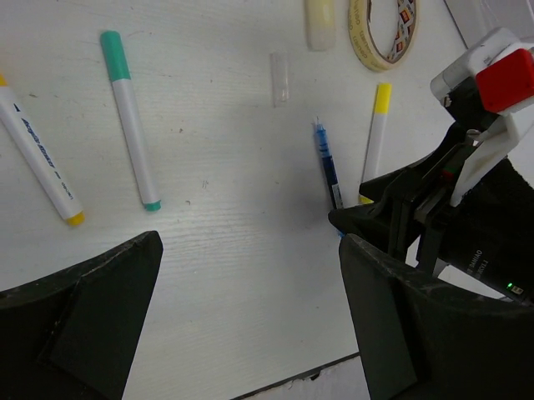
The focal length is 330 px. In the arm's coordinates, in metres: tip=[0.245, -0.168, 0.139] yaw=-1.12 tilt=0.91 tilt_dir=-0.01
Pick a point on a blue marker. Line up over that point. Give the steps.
Blue marker: at (327, 158)
Going straight down, the gripper lands at: (177, 210)
Offset right in the image ≈ 0.138 m
Offset up in the image ≈ 0.042 m
Image right, in the arm's axes = (cos(yaw), sin(yaw)) = (cos(-1.12), sin(-1.12)) = (0.436, -0.900)
Image up, in the arm's axes = (-sin(yaw), cos(yaw)) = (0.900, 0.436)
Move = offset right * image right + offset up * image up = 0.138 * (0.436, -0.900) + 0.042 * (0.900, 0.436) = (0.098, -0.106) m
Goal = tip + move = (0.245, -0.168) + (0.098, -0.106) = (0.343, -0.274) m
Distance to move = sqrt(0.098^2 + (-0.106)^2) = 0.144 m
Lined up before the move (within 0.02 m)? 0.144 >= 0.02, so no
